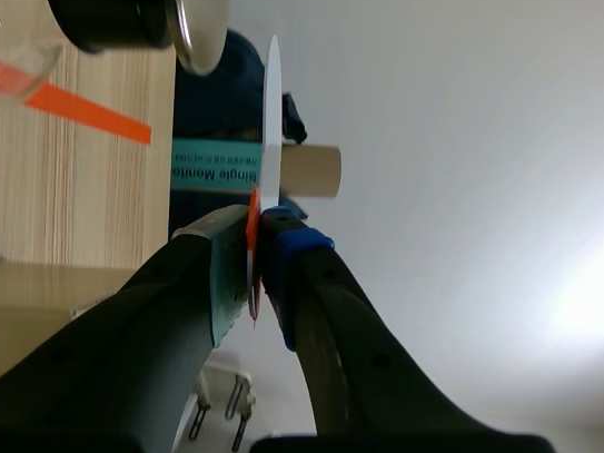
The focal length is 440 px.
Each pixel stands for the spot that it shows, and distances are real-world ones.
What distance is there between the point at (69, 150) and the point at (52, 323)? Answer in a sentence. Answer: They're about 197 millimeters apart.
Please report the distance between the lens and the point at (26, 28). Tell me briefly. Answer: Estimated at 133 millimeters.
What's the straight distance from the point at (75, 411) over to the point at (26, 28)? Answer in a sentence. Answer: The distance is about 130 millimeters.
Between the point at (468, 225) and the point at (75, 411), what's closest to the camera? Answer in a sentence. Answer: That's the point at (75, 411).
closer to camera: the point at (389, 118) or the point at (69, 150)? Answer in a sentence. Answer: The point at (69, 150) is nearer.
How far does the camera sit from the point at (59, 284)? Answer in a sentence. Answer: It's about 202 millimeters away.
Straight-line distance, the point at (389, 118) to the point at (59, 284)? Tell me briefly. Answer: Around 981 millimeters, point to point.
